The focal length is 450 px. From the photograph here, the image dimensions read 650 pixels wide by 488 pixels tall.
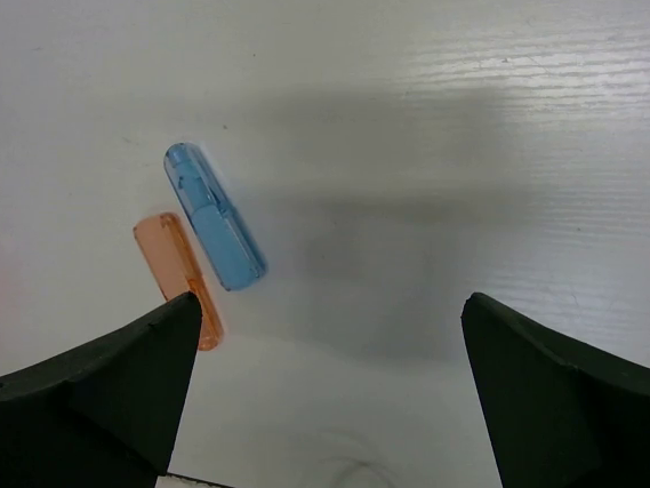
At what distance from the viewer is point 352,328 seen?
0.245m

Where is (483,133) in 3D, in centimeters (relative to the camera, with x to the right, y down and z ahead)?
(7.1, -5.0, 19.8)

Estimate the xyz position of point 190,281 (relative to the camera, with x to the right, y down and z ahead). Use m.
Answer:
(-0.077, 0.021, 0.259)

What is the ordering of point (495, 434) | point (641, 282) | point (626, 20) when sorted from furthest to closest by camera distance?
point (641, 282) → point (626, 20) → point (495, 434)

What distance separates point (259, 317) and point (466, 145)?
0.481ft

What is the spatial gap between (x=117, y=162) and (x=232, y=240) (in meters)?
0.087

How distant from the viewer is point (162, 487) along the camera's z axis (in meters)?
0.322

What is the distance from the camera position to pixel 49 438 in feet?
0.235

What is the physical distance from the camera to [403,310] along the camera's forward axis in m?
0.233

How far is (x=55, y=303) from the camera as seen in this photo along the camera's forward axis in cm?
30.9

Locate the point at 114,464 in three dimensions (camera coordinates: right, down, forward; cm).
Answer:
(-4.3, 4.5, 9.2)

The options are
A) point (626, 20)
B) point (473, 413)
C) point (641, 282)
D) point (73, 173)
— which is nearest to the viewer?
point (626, 20)

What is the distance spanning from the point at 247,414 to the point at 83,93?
214mm

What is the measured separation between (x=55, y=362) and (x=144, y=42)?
0.652 ft

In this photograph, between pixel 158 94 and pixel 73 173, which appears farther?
pixel 73 173

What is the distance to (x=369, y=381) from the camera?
9.87 inches

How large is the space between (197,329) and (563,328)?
0.551 ft

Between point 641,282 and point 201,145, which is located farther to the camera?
point 201,145

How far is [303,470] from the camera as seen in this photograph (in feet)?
0.930

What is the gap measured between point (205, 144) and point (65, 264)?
13.6 cm

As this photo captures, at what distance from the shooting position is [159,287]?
0.278 meters

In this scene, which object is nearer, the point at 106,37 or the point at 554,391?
the point at 554,391

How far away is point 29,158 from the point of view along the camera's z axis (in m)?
0.282
